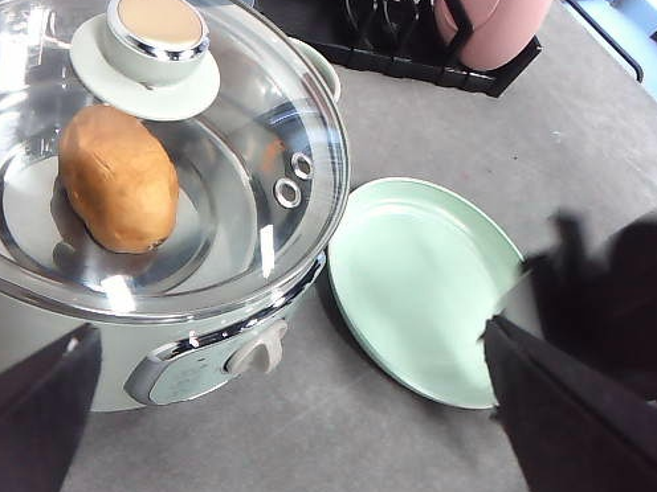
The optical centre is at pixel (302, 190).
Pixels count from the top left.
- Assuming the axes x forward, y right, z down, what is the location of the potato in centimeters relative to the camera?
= (33.2, -10.2, -1.2)
